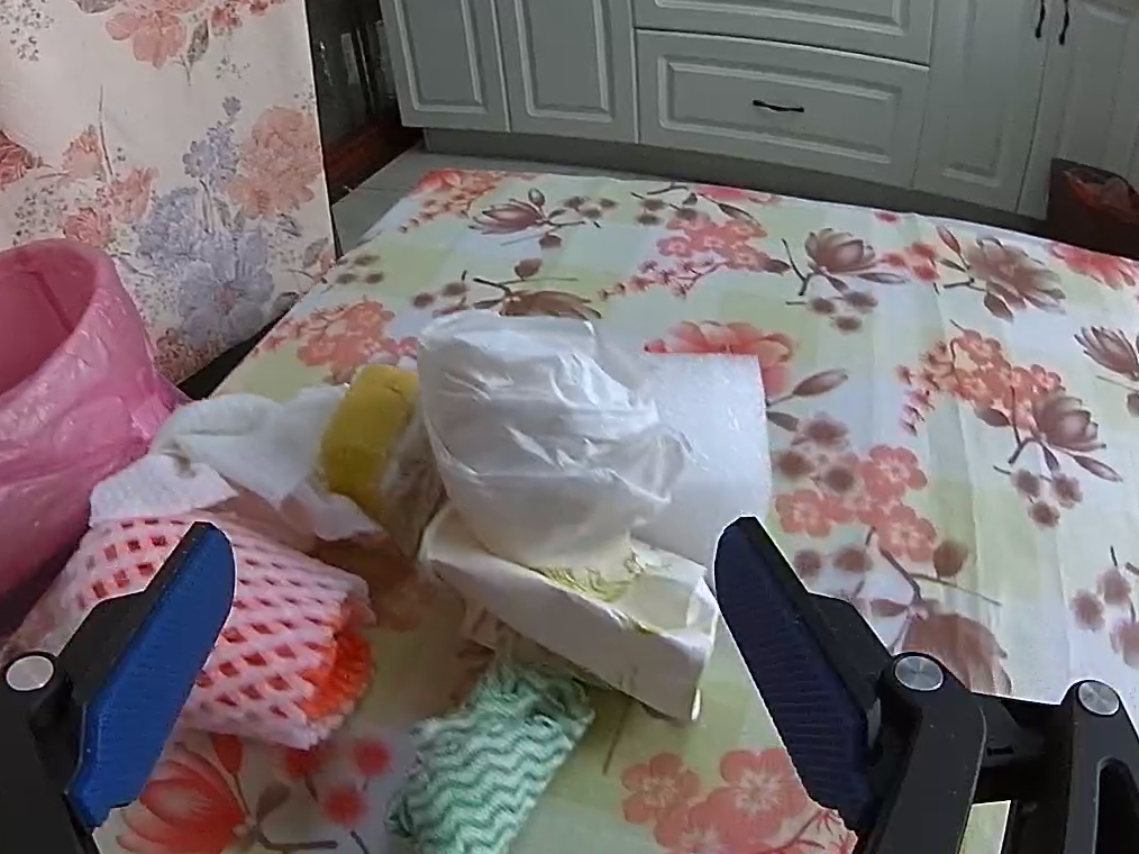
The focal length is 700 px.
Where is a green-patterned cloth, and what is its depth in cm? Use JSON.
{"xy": [485, 762], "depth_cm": 16.9}
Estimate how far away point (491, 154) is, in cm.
203.0
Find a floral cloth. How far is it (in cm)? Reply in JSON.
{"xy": [1054, 463], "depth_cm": 23.7}
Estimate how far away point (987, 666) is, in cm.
18.0
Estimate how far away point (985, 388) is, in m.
0.28
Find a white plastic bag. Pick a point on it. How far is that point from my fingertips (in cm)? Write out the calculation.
Where the fingertips would meet: pixel (480, 543), depth ≈ 12.9 cm
White plastic bag: pixel (555, 448), depth ≈ 17.5 cm
Ahead = object depth − fingertip depth = 17.5 − 12.9 = 4.6 cm
Right of the fingertips ≈ 1.9 cm
Down from the fingertips ≈ -1.2 cm
Straight-line distance = √(ahead² + right² + down²) = √(4.6² + 1.9² + (-1.2)²) = 5.1 cm
